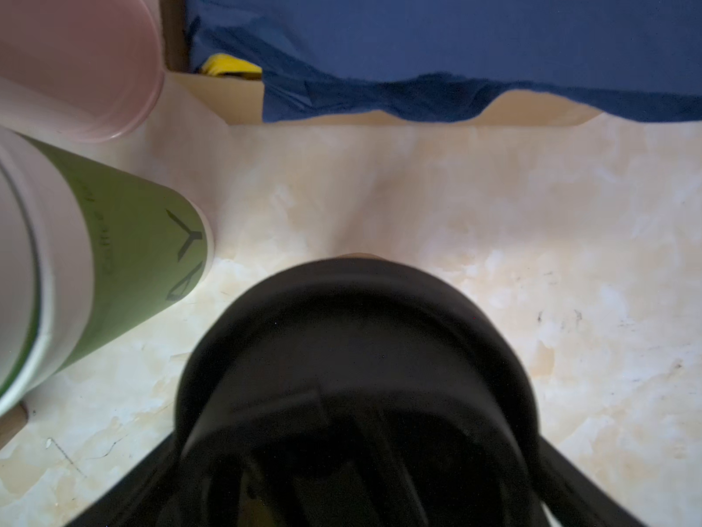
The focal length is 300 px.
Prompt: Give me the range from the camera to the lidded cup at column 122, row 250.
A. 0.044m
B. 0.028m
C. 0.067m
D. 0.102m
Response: D. 0.102m

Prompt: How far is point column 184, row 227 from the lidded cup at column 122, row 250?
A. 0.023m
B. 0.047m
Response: B. 0.047m

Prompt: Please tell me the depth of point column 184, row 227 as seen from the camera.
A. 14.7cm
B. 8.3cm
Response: A. 14.7cm

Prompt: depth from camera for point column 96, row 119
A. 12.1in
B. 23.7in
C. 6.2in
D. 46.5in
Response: C. 6.2in

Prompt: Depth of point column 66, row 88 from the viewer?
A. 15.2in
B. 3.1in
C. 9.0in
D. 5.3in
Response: D. 5.3in

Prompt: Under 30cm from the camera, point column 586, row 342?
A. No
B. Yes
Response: B. Yes

